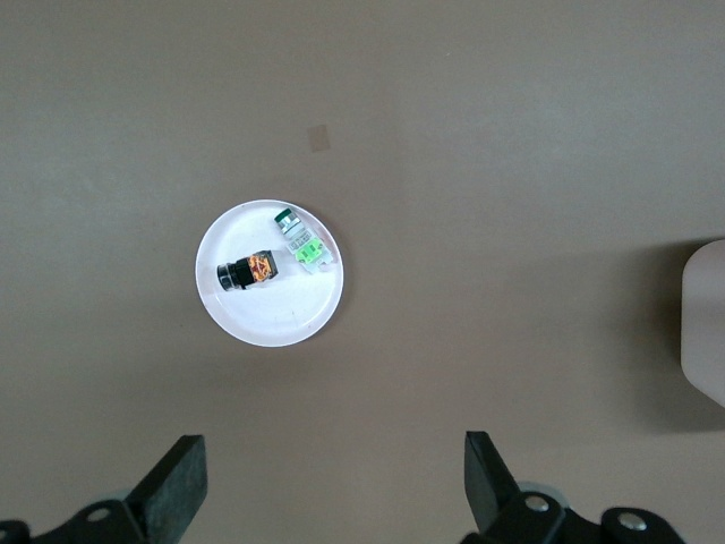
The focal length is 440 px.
Measured at the fingertips, my distance to the plate @ x=278, y=312 is 0.418 m.
